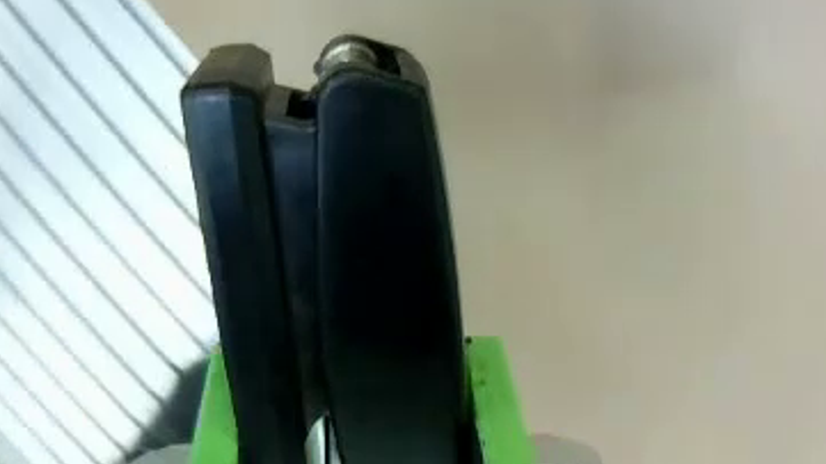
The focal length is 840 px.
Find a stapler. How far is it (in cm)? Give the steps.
Location: (358, 286)
Opposite edges: (225, 370), (462, 333)
Span in pixels = √((462 − 225)² + (370 − 333)²) = 240 px
Real span ≈ 3.4 cm
Distance from the camera = focal length × real span / span in pixels = 840 × 3.4 / 240 = 11.9 cm
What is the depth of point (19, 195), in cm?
52.1
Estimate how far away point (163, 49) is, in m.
0.460
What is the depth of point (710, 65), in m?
0.255
